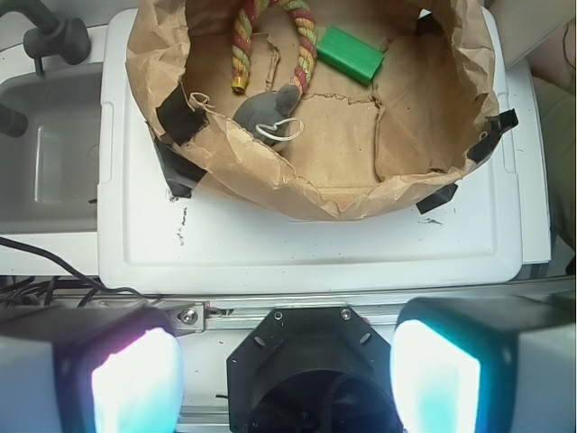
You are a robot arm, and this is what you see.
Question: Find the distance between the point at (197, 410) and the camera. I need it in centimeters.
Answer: 27.9

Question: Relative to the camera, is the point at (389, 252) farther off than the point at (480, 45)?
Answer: yep

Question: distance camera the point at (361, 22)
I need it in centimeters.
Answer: 28.9

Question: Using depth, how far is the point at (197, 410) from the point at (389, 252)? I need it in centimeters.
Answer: 24.0

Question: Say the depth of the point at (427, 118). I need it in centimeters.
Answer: 28.3

